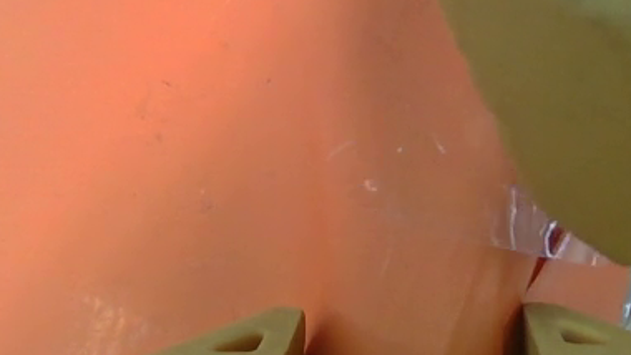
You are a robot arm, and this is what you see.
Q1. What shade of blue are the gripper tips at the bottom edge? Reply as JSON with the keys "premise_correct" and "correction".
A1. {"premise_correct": false, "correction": "The gripper tips are a dull yellow, not blue."}

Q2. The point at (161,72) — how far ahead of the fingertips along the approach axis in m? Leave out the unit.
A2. 0.049

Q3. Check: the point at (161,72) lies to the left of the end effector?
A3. Yes

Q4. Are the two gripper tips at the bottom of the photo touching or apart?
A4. Apart

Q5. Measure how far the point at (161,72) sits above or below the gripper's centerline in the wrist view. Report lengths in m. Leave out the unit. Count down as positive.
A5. -0.020

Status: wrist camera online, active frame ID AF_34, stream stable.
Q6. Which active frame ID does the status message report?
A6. The active frame ID is AF_34.

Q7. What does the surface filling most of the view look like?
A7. It is a smooth, slightly shiny orange surface with a few small marks.

